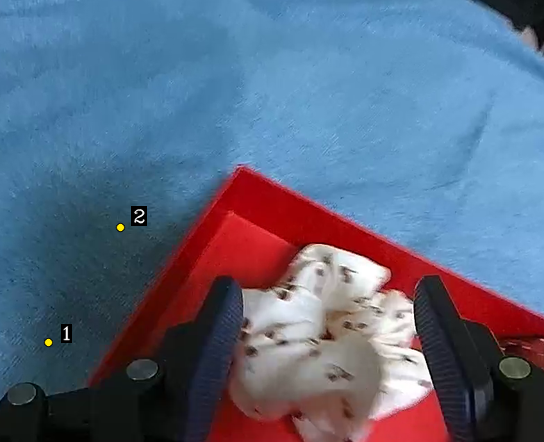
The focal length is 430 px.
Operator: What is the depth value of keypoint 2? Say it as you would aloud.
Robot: twenty centimetres
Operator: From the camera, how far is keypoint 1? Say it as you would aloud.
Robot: sixteen centimetres
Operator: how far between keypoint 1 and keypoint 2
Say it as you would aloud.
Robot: seven centimetres
